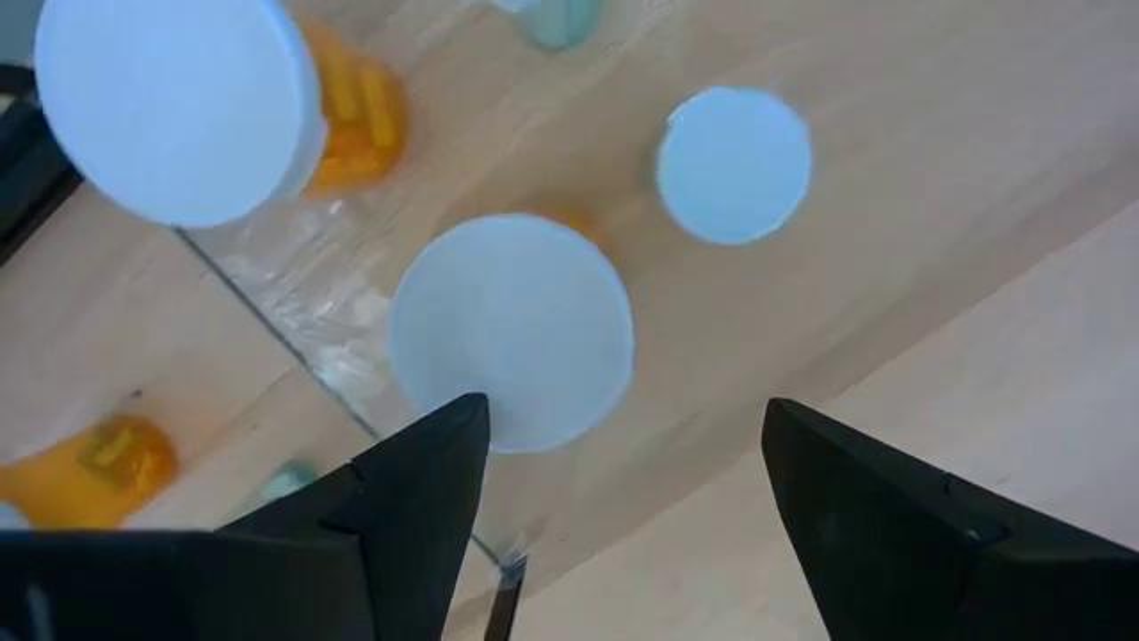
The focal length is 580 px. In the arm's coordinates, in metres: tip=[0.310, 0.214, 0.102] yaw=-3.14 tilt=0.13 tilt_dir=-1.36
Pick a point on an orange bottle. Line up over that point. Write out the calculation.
Orange bottle: pixel (84, 481)
Going straight down, the gripper lands at: (615, 341)
Gap right in the picture ≈ -0.201 m
Gap up in the picture ≈ -0.063 m
Picture right, in the arm's axes = (cos(yaw), sin(yaw)) = (cos(-3.14), sin(-3.14)) = (-1.000, -0.002)
Picture up, in the arm's axes = (-sin(yaw), cos(yaw)) = (0.002, -1.000)
Move = gap right × picture right + gap up × picture up = -0.201 × (-1.000, -0.002) + (-0.063) × (0.002, -1.000) = (0.201, 0.063) m
Target = tip + move = (0.310, 0.214) + (0.201, 0.063) = (0.511, 0.277) m
Distance to move = √(0.201² + 0.063²) = 0.211 m
Lined up to begin with (within 0.02 m)? 0.211 ≥ 0.02, so no
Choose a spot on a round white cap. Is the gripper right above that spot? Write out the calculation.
Round white cap: pixel (180, 86)
Going straight down, the gripper lands at: (615, 341)
Gap right in the picture ≈ -0.075 m
Gap up in the picture ≈ 0.061 m
Picture right, in the arm's axes = (cos(yaw), sin(yaw)) = (cos(-3.14), sin(-3.14)) = (-1.000, -0.002)
Picture up, in the arm's axes = (-sin(yaw), cos(yaw)) = (0.002, -1.000)
Move = gap right × picture right + gap up × picture up = -0.075 × (-1.000, -0.002) + 0.061 × (0.002, -1.000) = (0.075, -0.061) m
Target = tip + move = (0.310, 0.214) + (0.075, -0.061) = (0.385, 0.153) m
Distance to move = √(0.075² + (-0.061)²) = 0.097 m
Lined up (within 0.02 m)? 0.097 ≥ 0.02, so no
